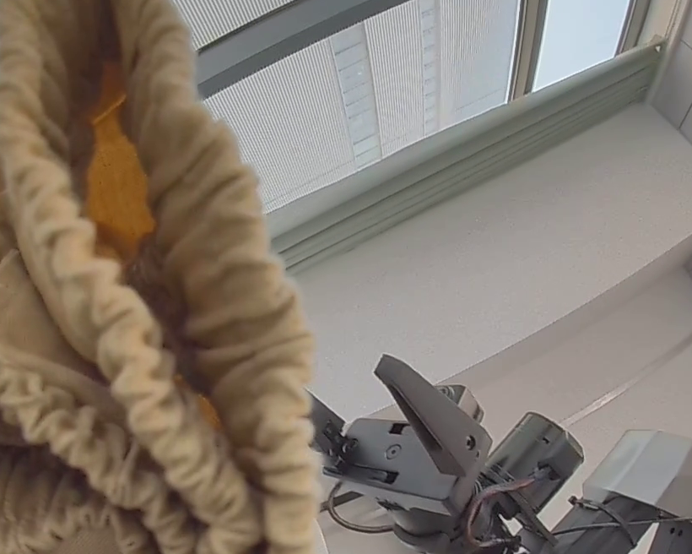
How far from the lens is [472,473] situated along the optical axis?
0.230 metres

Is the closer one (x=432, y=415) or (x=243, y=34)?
(x=432, y=415)

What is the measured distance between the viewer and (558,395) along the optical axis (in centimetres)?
256.8

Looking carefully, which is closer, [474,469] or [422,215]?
[474,469]

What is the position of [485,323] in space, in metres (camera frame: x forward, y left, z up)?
(2.024, -0.636, -0.201)

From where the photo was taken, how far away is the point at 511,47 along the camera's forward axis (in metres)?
1.894

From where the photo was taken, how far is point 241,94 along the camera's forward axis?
136.6 cm

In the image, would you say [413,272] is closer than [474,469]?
No

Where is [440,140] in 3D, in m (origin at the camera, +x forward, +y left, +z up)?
(1.952, -0.430, 0.592)

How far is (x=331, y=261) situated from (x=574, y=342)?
161.2 cm

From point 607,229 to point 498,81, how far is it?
89.0 centimetres

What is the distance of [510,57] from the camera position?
1939mm

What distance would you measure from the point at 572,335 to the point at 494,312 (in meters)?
0.869

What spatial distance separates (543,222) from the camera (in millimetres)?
2185

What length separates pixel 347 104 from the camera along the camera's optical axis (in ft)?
5.365

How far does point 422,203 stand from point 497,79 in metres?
0.682

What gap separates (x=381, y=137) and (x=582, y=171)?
118.6 cm

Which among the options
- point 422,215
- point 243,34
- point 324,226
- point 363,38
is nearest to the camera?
point 243,34

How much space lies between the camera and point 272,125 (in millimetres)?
1539

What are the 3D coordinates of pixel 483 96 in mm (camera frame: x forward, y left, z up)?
(2036, -678, 830)

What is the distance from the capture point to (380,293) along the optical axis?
2097mm

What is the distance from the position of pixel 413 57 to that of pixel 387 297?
3.397 feet

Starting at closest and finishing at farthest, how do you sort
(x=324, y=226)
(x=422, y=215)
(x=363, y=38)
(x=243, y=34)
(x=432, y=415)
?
(x=432, y=415) < (x=243, y=34) < (x=363, y=38) < (x=324, y=226) < (x=422, y=215)
